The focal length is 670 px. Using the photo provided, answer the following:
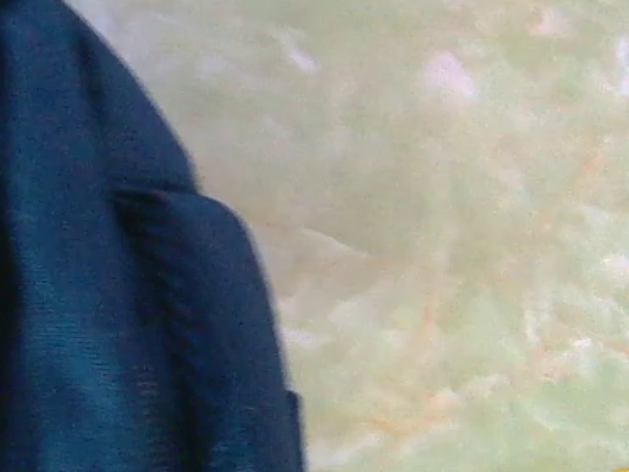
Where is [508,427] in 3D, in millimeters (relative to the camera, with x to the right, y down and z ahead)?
(56, 55, 195)

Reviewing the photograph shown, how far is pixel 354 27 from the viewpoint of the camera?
22.1 cm

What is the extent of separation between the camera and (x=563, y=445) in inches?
7.79

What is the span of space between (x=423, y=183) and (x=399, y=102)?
2.8 cm

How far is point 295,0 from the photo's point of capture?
0.218 metres

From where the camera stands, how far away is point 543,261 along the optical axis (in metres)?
0.214

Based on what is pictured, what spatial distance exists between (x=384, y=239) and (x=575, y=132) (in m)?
0.081

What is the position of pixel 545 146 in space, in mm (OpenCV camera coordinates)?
(76, -30, 227)

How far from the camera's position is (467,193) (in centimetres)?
21.4

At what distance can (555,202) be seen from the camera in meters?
0.221

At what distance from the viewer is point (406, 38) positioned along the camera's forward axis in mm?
225

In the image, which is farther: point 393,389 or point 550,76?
point 550,76

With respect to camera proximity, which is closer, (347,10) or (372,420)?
(372,420)

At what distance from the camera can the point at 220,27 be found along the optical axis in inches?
8.21

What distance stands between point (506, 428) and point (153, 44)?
155mm

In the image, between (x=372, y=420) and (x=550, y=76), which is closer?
(x=372, y=420)

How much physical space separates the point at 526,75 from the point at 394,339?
105 mm

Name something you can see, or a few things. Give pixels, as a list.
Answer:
- dark strap [225, 454]
